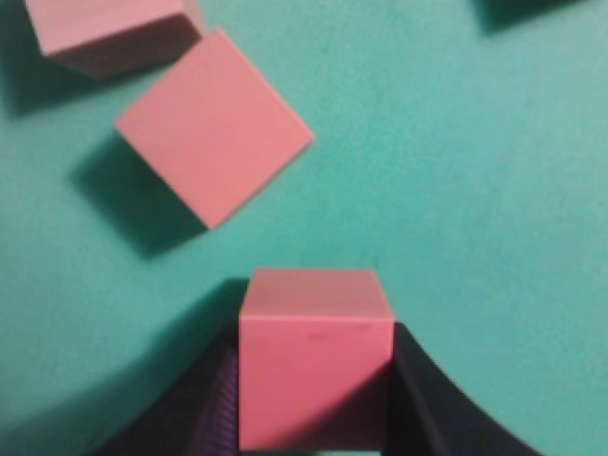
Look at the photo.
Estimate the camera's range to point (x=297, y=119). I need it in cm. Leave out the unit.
10.6
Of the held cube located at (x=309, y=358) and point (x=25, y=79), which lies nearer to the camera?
held cube located at (x=309, y=358)
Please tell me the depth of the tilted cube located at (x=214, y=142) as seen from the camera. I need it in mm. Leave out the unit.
106
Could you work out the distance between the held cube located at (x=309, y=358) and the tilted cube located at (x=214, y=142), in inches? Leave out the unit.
1.9
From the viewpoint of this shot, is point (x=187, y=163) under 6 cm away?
No
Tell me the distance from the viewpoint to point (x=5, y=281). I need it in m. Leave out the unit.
0.139
